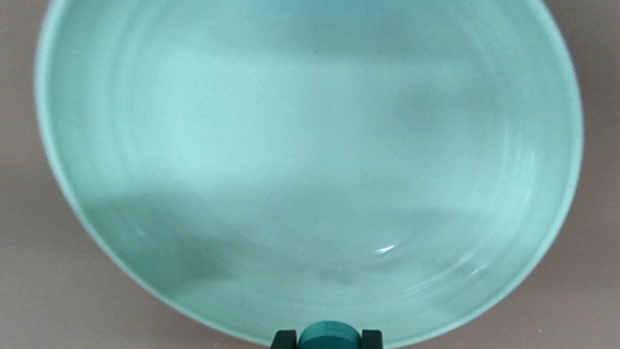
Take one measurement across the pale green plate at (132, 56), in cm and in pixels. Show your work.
Physical size ≈ 19.2 cm
Edge pixels: (42, 136), (582, 136)
Apparent size = 582 - 42 = 540 px
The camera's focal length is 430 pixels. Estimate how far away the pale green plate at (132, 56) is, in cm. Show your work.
Distance = focal length · physical size / apparent size = 430 · 19.2 / 540 = 15.3 cm
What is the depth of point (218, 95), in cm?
16.8
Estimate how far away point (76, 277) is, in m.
0.234
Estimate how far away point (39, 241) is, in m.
0.221
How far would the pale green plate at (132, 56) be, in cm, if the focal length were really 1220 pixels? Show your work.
Distance = focal length · physical size / apparent size = 1220 · 19.2 / 540 = 43.4 cm
